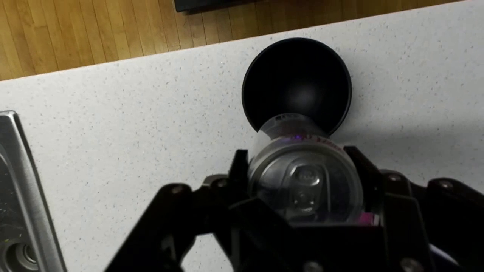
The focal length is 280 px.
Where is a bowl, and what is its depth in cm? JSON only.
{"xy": [295, 76], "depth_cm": 35.1}
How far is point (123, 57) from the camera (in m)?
1.26
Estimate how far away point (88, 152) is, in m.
0.41
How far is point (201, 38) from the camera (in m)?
1.22
